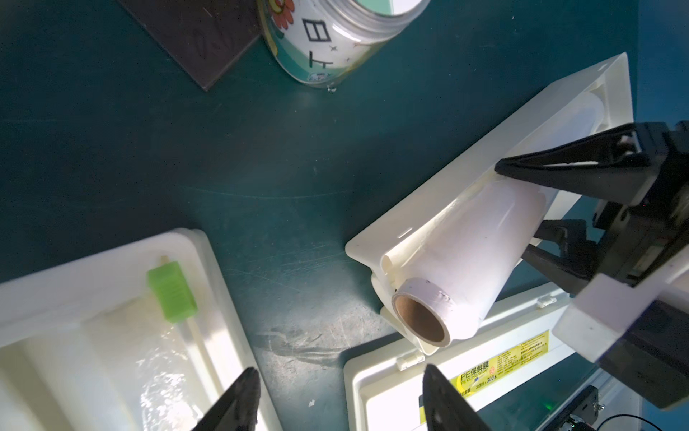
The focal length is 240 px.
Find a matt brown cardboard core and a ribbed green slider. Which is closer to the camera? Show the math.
Matt brown cardboard core: pixel (420, 316), depth ≈ 15.1 cm
Ribbed green slider: pixel (172, 291), depth ≈ 9.8 cm
Compare the depths: 9.8 < 15.1
Answer: ribbed green slider
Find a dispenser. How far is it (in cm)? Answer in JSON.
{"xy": [447, 179], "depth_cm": 20.8}
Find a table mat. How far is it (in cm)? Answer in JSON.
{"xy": [185, 168], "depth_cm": 16.2}
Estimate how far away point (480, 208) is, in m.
0.17
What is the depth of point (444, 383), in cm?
7.9
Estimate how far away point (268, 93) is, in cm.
17.5
